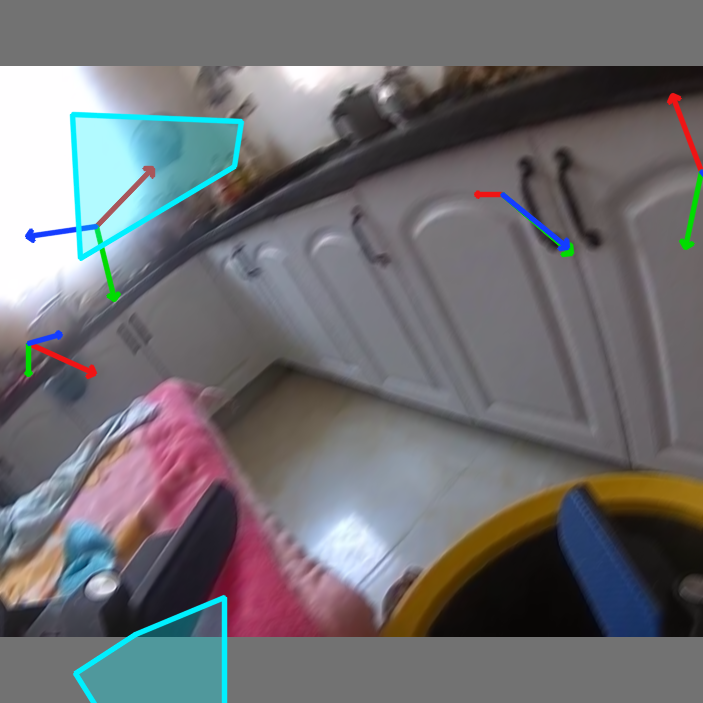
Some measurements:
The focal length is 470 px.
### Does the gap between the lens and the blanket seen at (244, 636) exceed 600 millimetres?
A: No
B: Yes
A

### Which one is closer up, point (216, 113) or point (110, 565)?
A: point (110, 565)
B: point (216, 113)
A

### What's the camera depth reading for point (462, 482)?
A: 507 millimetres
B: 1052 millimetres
B

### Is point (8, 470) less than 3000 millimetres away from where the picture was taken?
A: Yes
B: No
A

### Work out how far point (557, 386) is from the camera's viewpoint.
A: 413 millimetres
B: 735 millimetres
B

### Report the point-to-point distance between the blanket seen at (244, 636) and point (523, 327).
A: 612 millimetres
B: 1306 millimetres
A

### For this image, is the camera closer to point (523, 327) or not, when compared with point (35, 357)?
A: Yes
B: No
A

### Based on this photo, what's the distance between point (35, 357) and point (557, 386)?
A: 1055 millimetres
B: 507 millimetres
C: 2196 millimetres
C

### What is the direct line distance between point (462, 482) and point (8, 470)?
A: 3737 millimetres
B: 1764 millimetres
B

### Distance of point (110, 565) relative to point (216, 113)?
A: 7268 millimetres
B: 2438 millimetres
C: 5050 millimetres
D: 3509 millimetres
B

